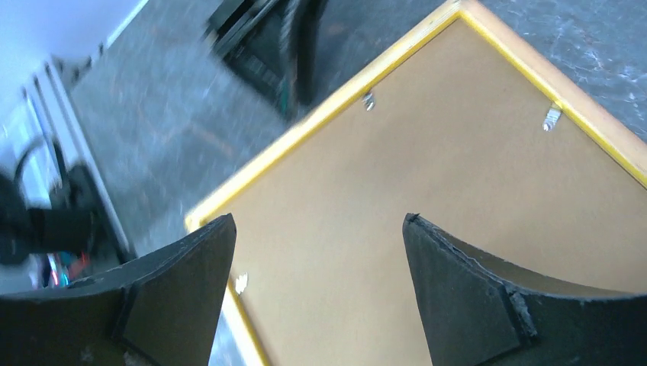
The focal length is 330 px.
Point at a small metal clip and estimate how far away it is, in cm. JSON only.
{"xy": [553, 114], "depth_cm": 24.4}
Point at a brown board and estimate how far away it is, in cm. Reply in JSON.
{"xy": [448, 155], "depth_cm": 27.0}
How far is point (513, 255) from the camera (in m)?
0.240
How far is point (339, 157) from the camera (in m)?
0.298
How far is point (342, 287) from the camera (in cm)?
28.1
